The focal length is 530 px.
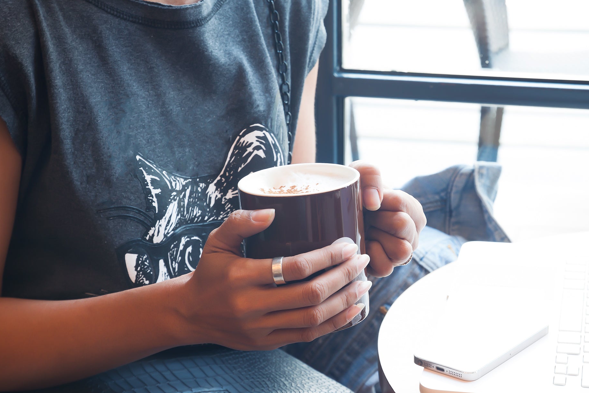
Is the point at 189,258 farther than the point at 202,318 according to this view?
Yes

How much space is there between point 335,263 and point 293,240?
5cm

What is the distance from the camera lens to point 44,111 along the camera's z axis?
2.28 ft

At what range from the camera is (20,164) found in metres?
0.69

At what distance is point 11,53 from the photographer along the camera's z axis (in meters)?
0.65

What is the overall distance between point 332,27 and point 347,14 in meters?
0.08

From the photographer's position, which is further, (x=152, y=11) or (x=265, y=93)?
(x=265, y=93)

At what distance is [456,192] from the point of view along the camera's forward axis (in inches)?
53.9

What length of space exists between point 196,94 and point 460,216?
2.69ft

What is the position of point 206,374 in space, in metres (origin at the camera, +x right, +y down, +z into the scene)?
(-0.12, 0.25, 0.74)

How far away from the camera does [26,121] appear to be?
26.8 inches

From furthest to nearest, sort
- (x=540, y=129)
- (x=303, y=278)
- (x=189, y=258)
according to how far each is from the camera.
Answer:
(x=540, y=129) > (x=189, y=258) > (x=303, y=278)

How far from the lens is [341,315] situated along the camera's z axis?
22.1 inches

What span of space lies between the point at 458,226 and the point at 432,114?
0.38 meters

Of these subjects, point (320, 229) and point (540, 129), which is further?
point (540, 129)

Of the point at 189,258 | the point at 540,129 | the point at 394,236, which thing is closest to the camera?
the point at 394,236

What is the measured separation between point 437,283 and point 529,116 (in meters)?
0.88

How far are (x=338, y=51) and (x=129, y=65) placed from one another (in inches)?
36.7

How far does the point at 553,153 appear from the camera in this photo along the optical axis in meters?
1.50

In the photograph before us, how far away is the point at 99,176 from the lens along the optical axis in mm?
727

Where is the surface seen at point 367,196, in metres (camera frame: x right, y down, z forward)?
(0.08, 0.00, 0.61)

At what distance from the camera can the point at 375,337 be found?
1.18 meters

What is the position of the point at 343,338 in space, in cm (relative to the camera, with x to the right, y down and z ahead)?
(11, 32, 120)
